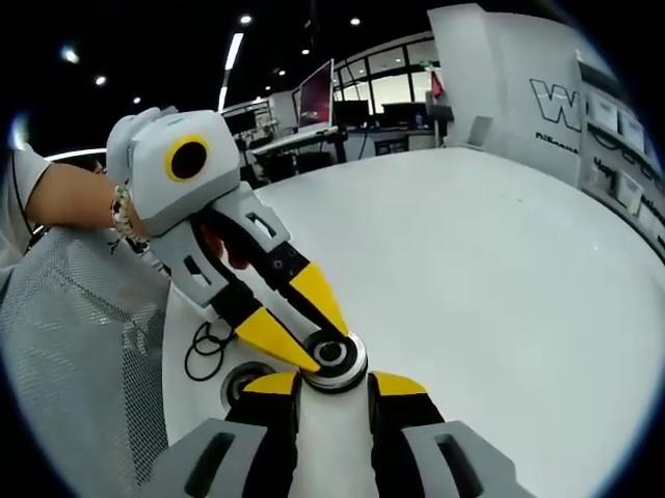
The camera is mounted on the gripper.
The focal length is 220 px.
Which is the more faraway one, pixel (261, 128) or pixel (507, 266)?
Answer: Pixel (261, 128)
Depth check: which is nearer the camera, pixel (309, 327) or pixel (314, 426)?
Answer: Pixel (314, 426)
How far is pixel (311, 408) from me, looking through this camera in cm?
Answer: ~11.4 cm
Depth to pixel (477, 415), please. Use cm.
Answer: ~8.8 cm
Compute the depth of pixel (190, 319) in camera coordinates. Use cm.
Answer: ~18.7 cm
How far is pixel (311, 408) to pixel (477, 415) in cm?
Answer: ~10.3 cm
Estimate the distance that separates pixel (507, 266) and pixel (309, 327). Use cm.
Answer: ~21.0 cm
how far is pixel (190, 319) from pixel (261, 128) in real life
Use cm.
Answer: ~407.8 cm
